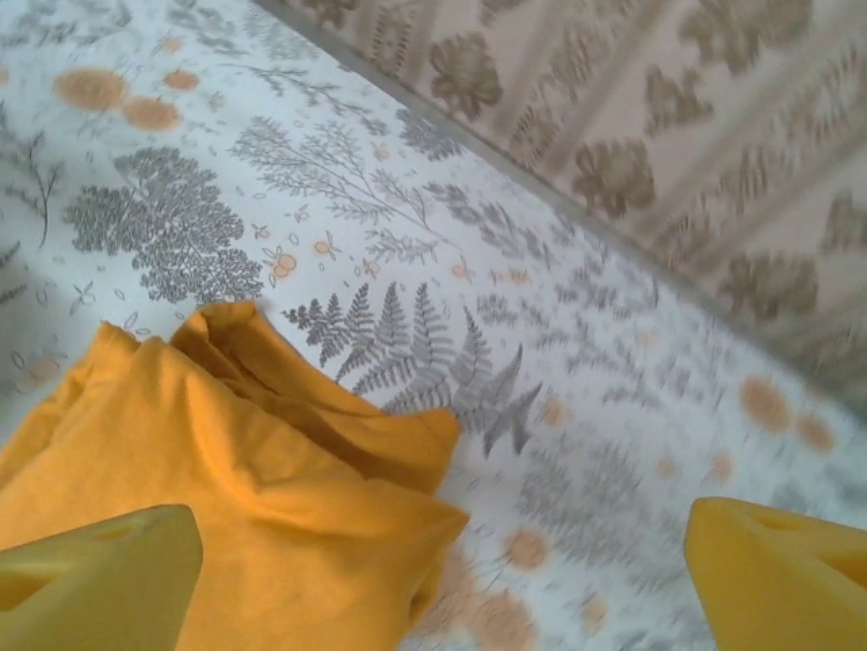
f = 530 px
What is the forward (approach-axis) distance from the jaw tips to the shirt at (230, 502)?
9.4 centimetres or so.

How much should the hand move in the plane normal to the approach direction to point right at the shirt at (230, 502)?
Go 8.4 centimetres left and 8.4 centimetres down.

